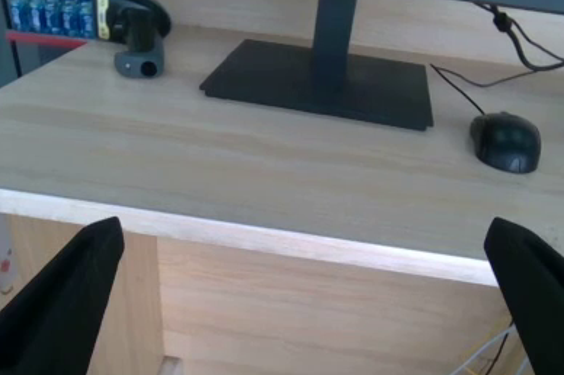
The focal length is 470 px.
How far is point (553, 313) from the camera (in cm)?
10.0
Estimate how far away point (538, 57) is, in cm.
62.5
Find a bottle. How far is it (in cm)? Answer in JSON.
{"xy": [55, 5], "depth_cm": 145.5}
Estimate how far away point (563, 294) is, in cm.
9.8
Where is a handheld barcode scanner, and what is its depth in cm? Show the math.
Position in the image: (133, 18)
Opposite edges: (98, 30), (169, 30)
Apparent size = 169 − 98 = 71 px
True size ≈ 8.0 cm
Depth = focal length × true size ÷ apparent size = 470 × 8.0 ÷ 71 = 53.0 cm
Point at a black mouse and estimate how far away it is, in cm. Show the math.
Position in the image: (503, 132)
Opposite edges: (469, 129), (540, 153)
Apparent size = √((540 − 469)² + (153 − 129)²) = 75 px
True size ≈ 5.9 cm
Depth = focal length × true size ÷ apparent size = 470 × 5.9 ÷ 75 = 37.0 cm
